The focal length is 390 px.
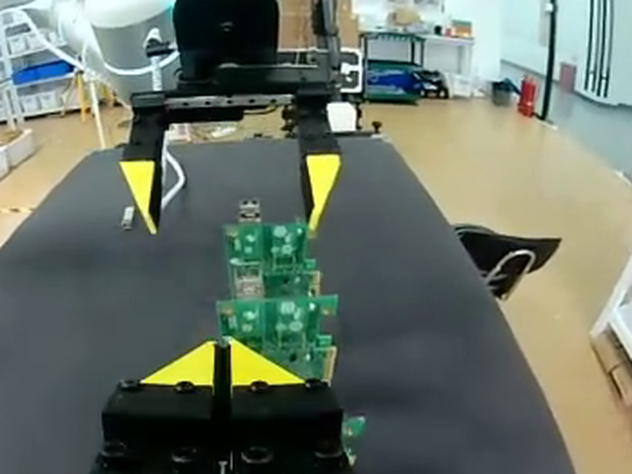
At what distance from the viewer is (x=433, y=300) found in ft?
1.356

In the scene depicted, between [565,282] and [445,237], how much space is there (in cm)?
150.5

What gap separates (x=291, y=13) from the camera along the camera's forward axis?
3242 millimetres

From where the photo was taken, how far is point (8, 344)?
0.310 metres

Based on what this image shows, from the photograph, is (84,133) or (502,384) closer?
(502,384)

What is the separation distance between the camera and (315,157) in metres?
0.215

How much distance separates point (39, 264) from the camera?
0.429m

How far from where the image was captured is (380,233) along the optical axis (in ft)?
1.711

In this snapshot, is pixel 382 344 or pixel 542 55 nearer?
pixel 382 344

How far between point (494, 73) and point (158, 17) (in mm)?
5092

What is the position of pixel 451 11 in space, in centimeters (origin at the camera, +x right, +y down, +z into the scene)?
(177.1, -261.7, 386.2)

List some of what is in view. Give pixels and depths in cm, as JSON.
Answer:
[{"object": "cards", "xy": [276, 322], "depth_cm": 20.7}]

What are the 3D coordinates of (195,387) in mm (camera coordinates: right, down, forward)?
(-26, 35, 80)

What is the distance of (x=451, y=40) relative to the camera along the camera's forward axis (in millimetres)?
3904

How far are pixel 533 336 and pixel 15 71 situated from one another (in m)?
5.701

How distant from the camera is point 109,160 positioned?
0.717 m

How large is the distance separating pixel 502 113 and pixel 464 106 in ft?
1.484

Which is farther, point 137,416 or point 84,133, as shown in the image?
point 84,133
